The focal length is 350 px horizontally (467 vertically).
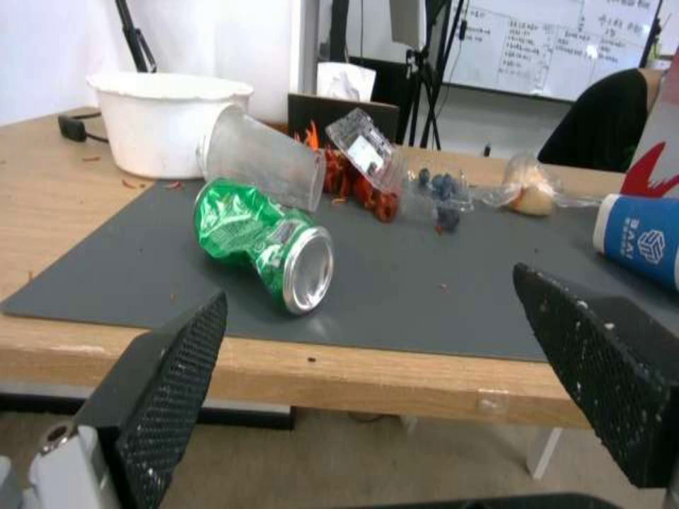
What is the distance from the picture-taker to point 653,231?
370mm

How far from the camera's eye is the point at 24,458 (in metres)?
1.036

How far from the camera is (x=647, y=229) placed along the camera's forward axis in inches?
14.76

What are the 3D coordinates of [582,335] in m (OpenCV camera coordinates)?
(0.061, 0.015, 0.086)

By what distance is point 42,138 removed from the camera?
568 millimetres

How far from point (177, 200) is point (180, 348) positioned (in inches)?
15.11

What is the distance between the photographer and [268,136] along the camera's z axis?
42.7 cm

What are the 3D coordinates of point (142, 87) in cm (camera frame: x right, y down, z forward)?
(-32.6, -21.1, 56.5)

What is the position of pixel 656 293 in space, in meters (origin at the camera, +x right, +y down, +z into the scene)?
(0.346, 0.029, 0.373)

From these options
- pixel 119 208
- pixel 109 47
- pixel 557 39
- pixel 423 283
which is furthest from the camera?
pixel 557 39

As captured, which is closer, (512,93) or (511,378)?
(511,378)

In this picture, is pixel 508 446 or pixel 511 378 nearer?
pixel 511 378

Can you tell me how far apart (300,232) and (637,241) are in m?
0.387

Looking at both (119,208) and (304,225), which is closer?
(304,225)

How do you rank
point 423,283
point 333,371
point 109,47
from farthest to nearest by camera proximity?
point 109,47 → point 423,283 → point 333,371

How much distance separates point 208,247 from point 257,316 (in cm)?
7.4

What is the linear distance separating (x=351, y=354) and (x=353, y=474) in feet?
3.097

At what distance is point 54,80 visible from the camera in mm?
764

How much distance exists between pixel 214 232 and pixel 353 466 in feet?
3.131

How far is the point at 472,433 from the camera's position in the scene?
48.65 inches

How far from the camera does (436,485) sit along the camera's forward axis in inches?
42.28

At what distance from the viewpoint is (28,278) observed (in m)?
0.279

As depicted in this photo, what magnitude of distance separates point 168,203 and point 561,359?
1.396 ft
